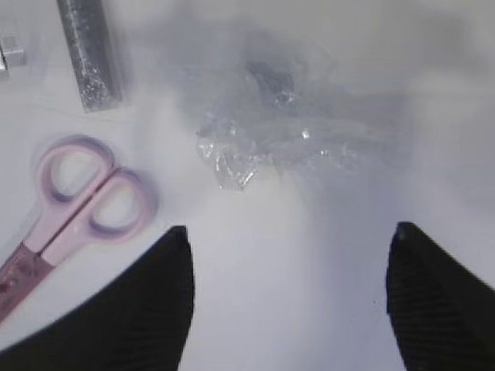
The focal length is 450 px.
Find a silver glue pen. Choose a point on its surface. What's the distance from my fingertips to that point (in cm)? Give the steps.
Where the fingertips would meet: pixel (289, 236), depth ≈ 12.1 cm
Silver glue pen: pixel (81, 25), depth ≈ 19.1 cm
Ahead = object depth - fingertip depth = 19.1 - 12.1 = 7.0 cm
Right of the fingertips ≈ -8.7 cm
Down from the fingertips ≈ -7.4 cm
Straight-line distance = sqrt(ahead^2 + right^2 + down^2) = sqrt(7.0^2 + (-8.7)^2 + (-7.4)^2) = 13.4 cm
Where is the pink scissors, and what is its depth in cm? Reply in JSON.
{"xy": [74, 211], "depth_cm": 20.7}
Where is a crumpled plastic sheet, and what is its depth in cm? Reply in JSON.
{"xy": [278, 136], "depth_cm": 21.5}
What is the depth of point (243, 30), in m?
0.21
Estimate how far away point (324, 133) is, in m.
0.22
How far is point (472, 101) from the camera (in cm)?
22.2
